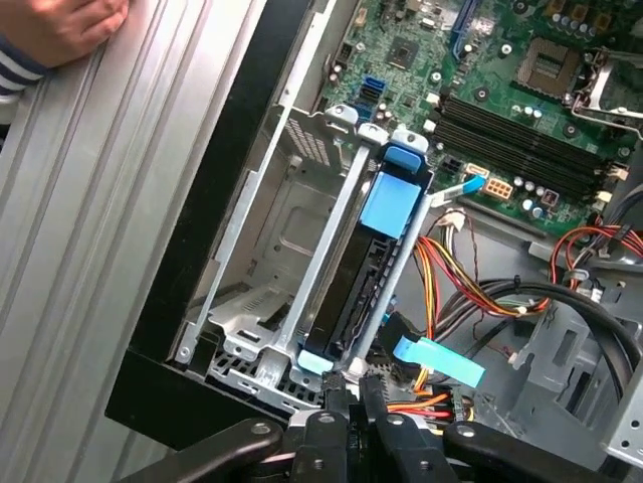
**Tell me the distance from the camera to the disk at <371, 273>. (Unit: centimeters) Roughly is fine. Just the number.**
19

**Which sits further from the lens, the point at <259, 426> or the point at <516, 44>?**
point at <516, 44>

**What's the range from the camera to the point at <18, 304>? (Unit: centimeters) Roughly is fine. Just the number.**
37

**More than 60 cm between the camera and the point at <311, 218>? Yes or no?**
No

